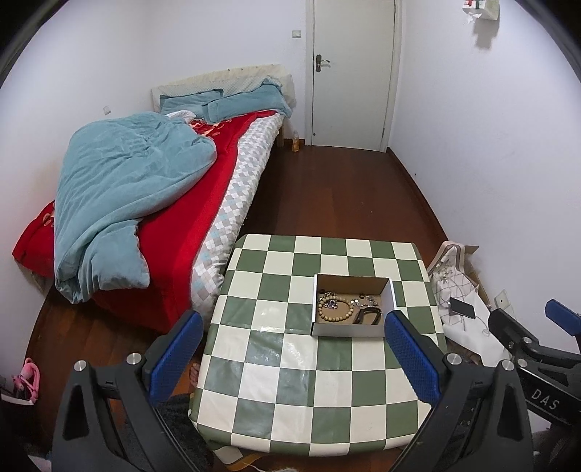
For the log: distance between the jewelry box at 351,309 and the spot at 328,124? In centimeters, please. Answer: 212.4 cm
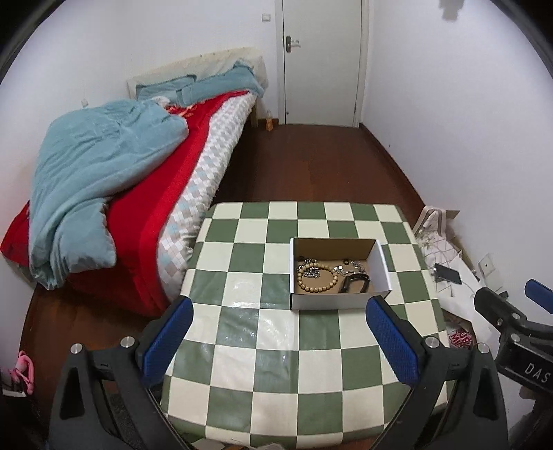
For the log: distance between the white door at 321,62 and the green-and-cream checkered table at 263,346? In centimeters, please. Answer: 230.2 cm
